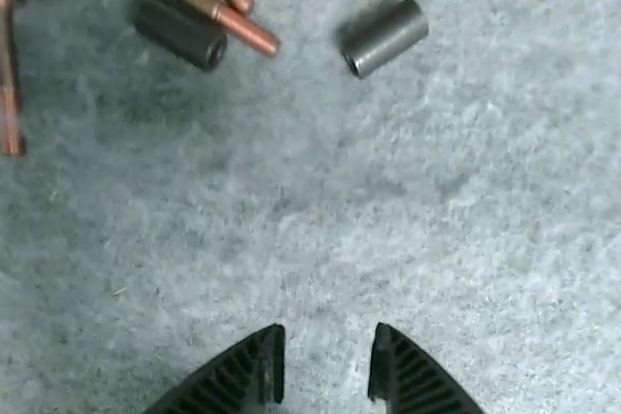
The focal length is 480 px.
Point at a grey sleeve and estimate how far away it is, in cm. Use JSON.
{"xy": [384, 37], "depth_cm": 19.7}
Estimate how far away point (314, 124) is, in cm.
21.5
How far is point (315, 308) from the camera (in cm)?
22.5
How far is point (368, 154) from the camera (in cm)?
21.6
